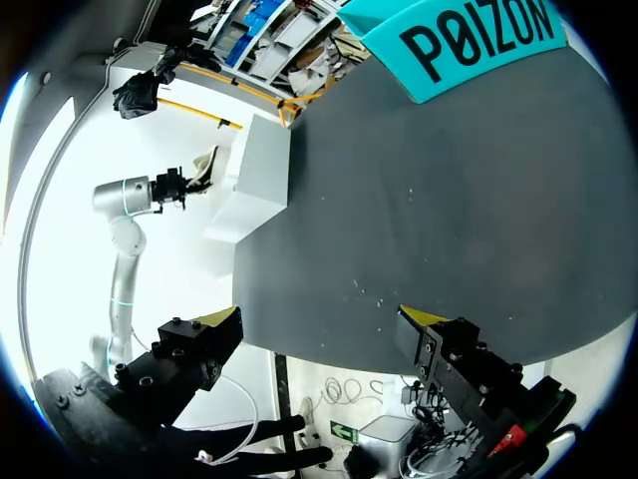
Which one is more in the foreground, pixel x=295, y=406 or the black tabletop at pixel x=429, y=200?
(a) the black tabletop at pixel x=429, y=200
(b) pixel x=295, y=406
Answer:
(a)
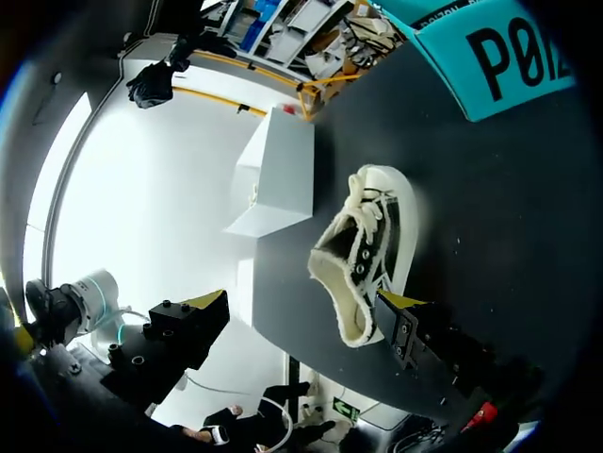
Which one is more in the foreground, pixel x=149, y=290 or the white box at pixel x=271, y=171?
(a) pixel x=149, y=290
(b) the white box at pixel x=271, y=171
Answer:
(b)
